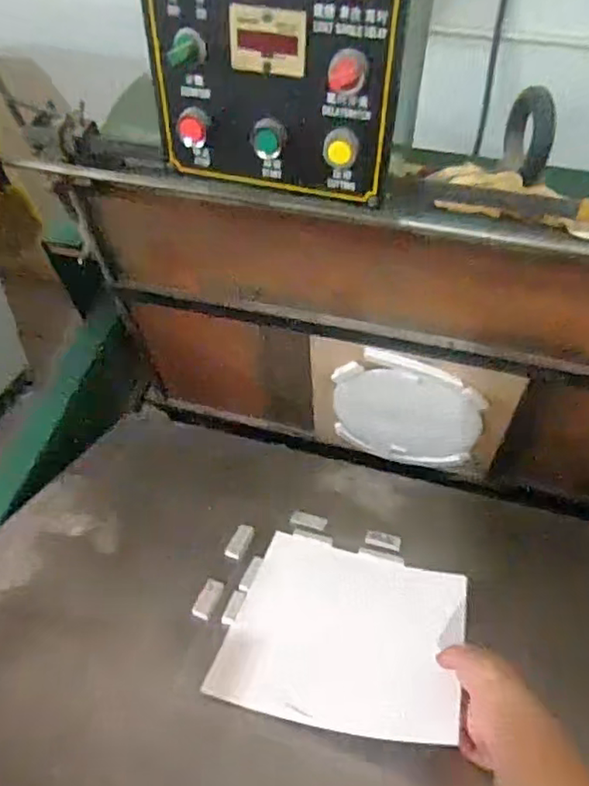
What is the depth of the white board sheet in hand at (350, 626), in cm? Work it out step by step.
Edge pixels: (205, 676), (459, 739)
Actual size ~ 30.1 cm
Apparent size = sqrt((459 - 205)**2 + (739 - 676)**2) = 262 px
Focal length ~ 600 px
Depth = focal length * actual size / apparent size = 600 * 30.1 / 262 = 68.9 cm
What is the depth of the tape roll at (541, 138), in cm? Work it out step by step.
Edge pixels: (547, 88), (523, 185)
Actual size ~ 12.9 cm
Apparent size = sqrt((547 - 523)**2 + (185 - 88)**2) = 100 px
Depth = focal length * actual size / apparent size = 600 * 12.9 / 100 = 77.4 cm
